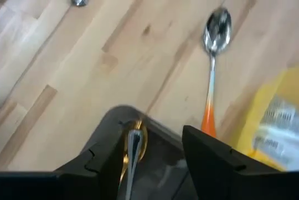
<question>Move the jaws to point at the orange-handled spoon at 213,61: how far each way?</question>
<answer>10.9cm right and 1.9cm up</answer>
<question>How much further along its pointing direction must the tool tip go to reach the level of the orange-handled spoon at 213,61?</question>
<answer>18.9cm</answer>
